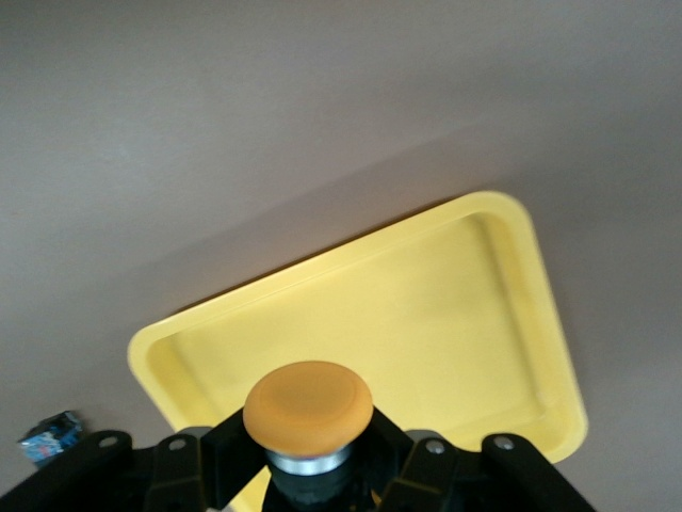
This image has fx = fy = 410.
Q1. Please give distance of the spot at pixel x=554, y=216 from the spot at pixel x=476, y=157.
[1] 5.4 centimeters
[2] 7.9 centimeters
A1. 2

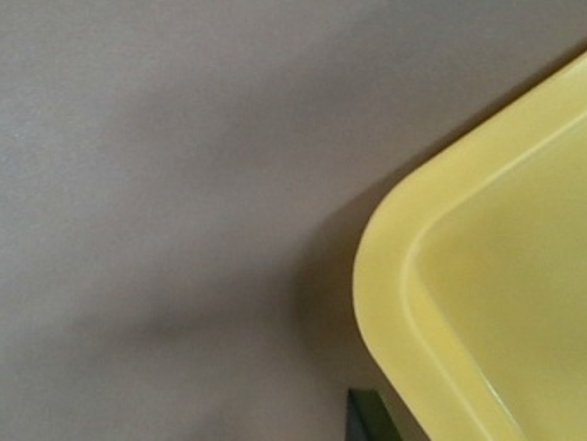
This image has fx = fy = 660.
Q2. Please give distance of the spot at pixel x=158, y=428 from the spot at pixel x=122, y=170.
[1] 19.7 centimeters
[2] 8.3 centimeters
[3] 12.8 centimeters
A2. 2

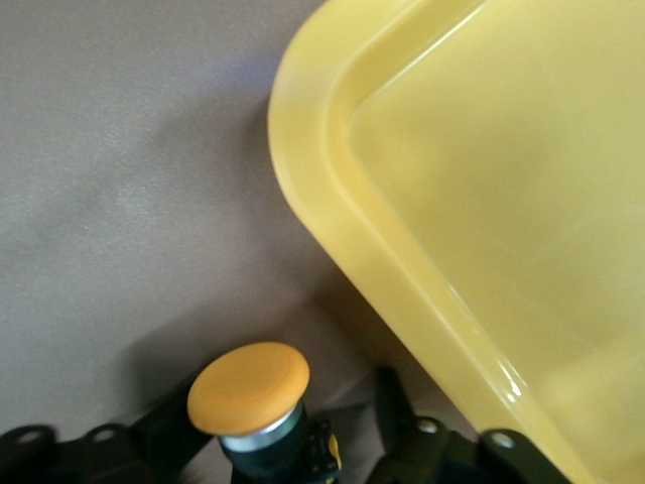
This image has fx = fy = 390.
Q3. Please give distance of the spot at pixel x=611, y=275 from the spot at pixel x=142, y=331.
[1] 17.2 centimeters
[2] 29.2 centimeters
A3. 1

